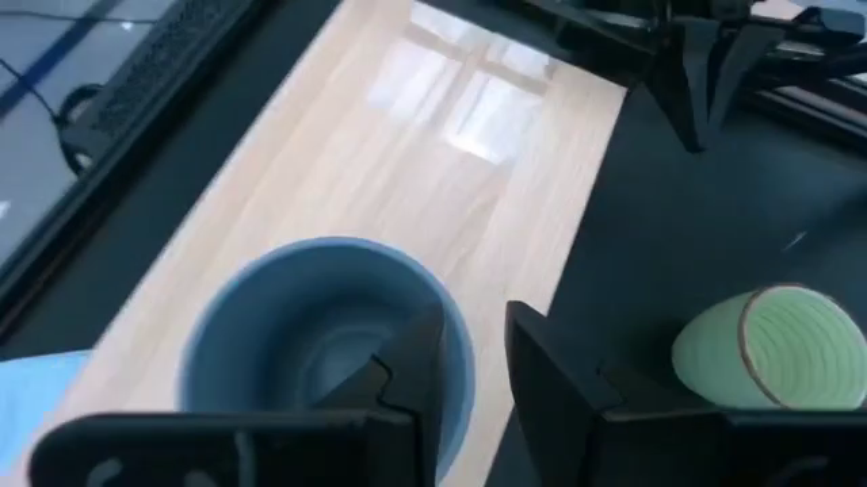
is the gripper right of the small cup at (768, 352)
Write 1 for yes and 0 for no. 0
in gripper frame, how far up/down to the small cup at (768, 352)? 0.108 meters down.
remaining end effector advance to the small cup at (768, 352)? 0.151 meters forward.
